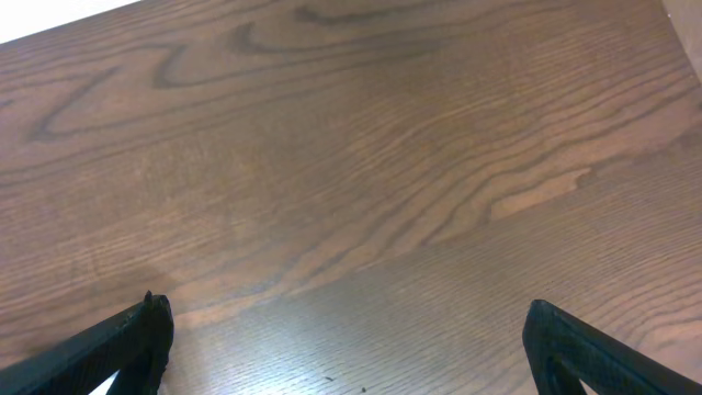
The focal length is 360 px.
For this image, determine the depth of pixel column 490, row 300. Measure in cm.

around 36.0 cm

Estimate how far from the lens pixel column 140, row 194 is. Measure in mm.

around 363 mm

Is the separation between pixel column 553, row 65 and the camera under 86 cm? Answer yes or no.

yes

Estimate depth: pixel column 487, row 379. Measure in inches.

around 13.9 in

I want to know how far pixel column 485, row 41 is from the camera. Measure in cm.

around 38.7 cm

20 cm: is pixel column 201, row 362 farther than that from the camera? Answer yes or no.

yes

